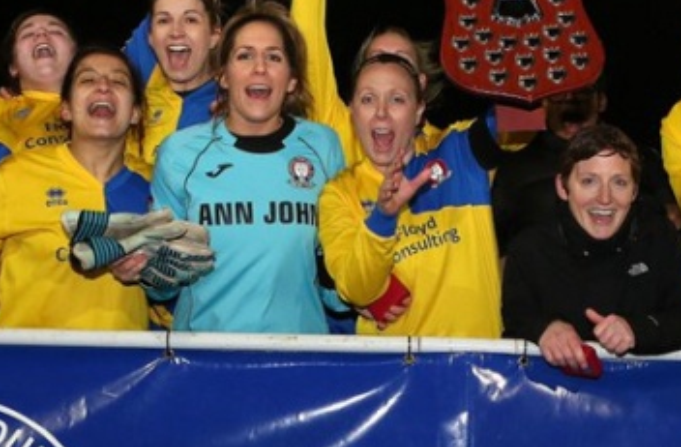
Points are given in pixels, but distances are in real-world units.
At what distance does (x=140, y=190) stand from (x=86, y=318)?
1.49ft

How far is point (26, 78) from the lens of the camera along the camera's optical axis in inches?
218

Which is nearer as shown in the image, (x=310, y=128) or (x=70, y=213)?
(x=70, y=213)

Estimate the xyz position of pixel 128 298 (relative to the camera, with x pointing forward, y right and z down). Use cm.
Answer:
(459, -66, 24)

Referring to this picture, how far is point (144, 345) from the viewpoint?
12.4ft

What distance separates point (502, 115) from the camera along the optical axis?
489 cm

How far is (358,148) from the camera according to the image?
17.4ft

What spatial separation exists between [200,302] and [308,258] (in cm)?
35

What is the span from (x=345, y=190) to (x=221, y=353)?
0.83 metres

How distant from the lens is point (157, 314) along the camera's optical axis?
5070 mm

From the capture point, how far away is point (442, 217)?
468 centimetres

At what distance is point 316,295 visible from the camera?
4468 millimetres

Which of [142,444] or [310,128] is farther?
[310,128]

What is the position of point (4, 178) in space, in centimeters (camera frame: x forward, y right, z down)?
(455, -103, -13)

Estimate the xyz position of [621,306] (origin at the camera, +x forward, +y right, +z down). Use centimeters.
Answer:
(394, 80, 23)

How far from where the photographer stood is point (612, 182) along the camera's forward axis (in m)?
4.07

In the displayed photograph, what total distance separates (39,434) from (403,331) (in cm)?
129

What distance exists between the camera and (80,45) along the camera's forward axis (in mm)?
4908

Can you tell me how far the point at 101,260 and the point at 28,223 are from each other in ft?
2.03

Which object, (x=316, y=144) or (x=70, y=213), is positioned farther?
(x=316, y=144)

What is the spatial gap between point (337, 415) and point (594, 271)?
876 millimetres
